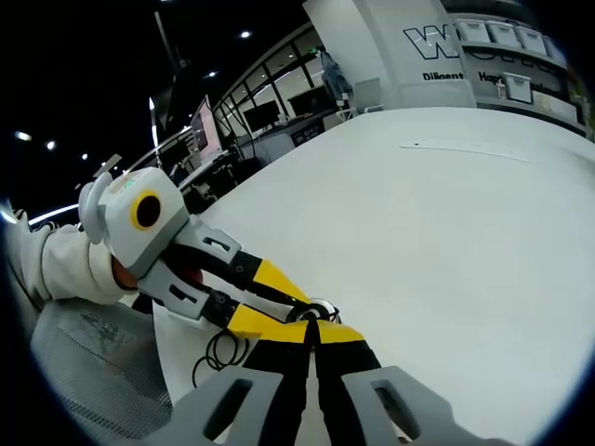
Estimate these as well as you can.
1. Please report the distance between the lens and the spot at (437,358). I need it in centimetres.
About 8.6 cm.
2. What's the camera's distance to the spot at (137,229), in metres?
0.095 m from the camera.
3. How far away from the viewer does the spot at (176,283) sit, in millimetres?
That's 121 mm.
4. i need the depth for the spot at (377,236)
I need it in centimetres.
Looks like 19.9 cm.
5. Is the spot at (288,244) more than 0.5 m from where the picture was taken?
no
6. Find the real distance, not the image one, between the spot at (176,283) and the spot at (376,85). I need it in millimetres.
Best guess: 2360 mm.
